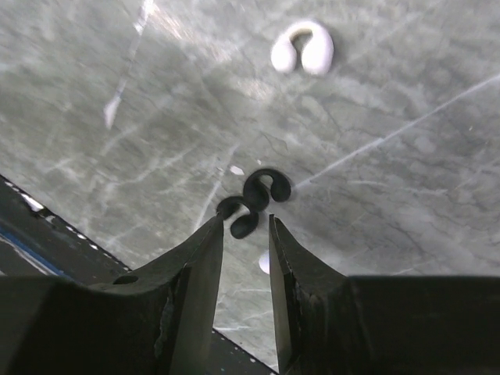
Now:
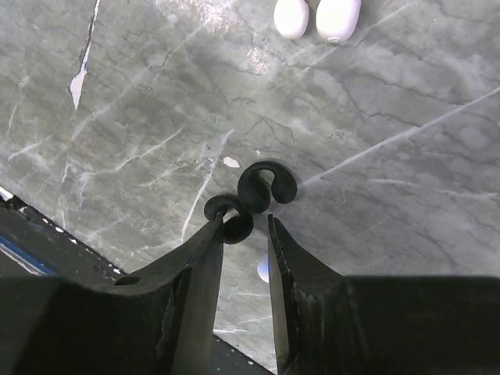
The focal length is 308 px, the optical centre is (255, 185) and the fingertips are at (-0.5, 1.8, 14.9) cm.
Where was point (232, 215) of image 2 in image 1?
[238, 216]
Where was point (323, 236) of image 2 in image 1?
[314, 231]
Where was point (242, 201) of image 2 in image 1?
[246, 202]
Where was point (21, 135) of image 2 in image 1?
[57, 152]
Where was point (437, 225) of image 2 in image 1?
[405, 218]
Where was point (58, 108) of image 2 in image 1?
[94, 128]
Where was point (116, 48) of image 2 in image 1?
[146, 80]
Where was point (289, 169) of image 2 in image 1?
[284, 174]
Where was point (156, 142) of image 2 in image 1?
[175, 155]
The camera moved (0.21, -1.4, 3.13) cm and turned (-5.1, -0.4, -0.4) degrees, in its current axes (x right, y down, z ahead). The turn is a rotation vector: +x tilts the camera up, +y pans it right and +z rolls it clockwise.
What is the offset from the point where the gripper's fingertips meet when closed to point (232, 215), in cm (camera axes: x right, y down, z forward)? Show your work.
Same point in image 1: (238, 216)
Lens distortion: small
Without the rotation = (238, 216) rotated by (5.1, 0.4, 0.4) degrees = (240, 188)
Shift in y = 188 − 215 = -27 px
Pixels from centre = 188 − 185 = 3 px
Depth = (focal length × move down − pixels from centre × move ahead) / shift = (308 × (-1.4) − 3 × 3.13) / (-27) = (-431.2 − 9.39) / (-27) = -440.59 / (-27) = 16.3 cm
Right of the camera = (x − centre x) × depth / focal length = (232 − 255) × 16.3 / 308 = -1.2 cm
Down from the camera = (y − centre y) × depth / focal length = (215 − 185) × 16.3 / 308 = 1.6 cm
Offset = (right, down, depth) − fingertips = (-1.2, 1.6, 16.3) − (-0.5, 1.8, 14.9) = (-0.7, -0.2, 1.4) cm
Between the fingers? maybe
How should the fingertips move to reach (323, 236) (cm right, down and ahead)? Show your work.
Same point in image 1: (314, 231)
Lens distortion: small
Without the rotation = (314, 231) rotated by (5.1, 0.4, 0.4) degrees = (315, 204)
Shift in y = 204 − 236 = -32 px
Pixels from centre = 204 − 185 = 19 px
Depth = (focal length × move down − pixels from centre × move ahead) / shift = (308 × (-1.4) − 19 × 3.13) / (-32) = (-431.2 − 59.47) / (-32) = -490.67 / (-32) = 15.3 cm
Right of the camera = (x − centre x) × depth / focal length = (323 − 255) × 15.3 / 308 = 3.4 cm
Down from the camera = (y − centre y) × depth / focal length = (236 − 185) × 15.3 / 308 = 2.5 cm
Offset = (right, down, depth) − fingertips = (3.4, 2.5, 15.3) − (-0.5, 1.8, 14.9) = (3.9, 0.7, 0.4) cm
Between the fingers? maybe
